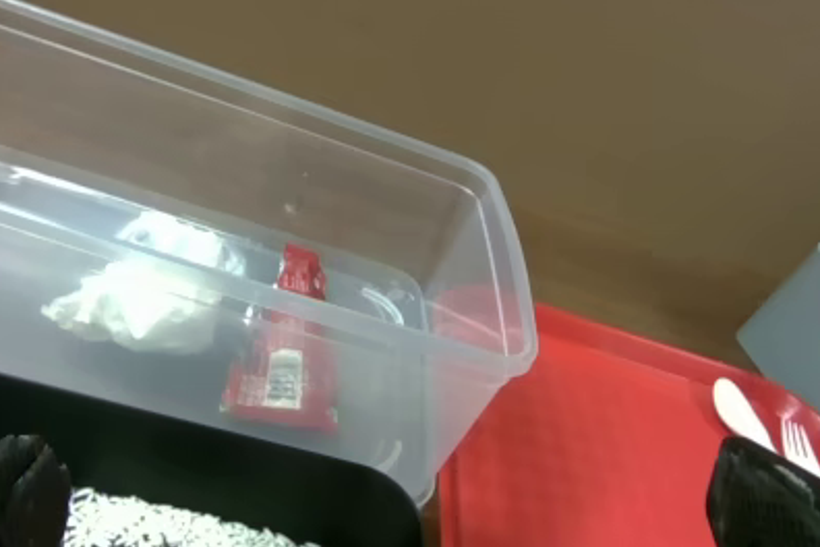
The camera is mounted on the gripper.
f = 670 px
The side of the gripper that the red sachet wrapper is on is the left.
Projected onto the approach axis, the distance from the fingertips to the red sachet wrapper comes to 0.136 m.
